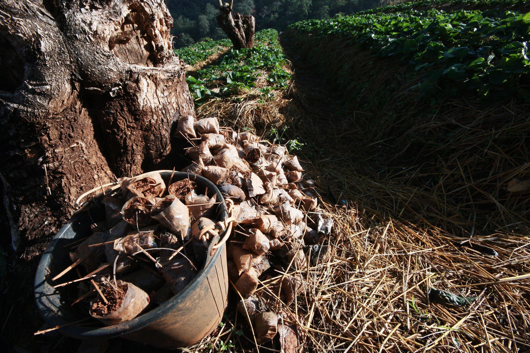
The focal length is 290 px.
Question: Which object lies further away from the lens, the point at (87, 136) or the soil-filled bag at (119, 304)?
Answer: The point at (87, 136).

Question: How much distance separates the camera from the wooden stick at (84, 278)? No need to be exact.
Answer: ~55 cm.

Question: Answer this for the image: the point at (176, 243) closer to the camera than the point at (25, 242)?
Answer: Yes.

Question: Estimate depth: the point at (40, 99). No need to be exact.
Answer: ~68 cm.

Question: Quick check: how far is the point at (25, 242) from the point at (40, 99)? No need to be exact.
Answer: ~38 cm.

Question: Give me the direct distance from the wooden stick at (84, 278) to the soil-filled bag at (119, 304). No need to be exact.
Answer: ~10 cm.

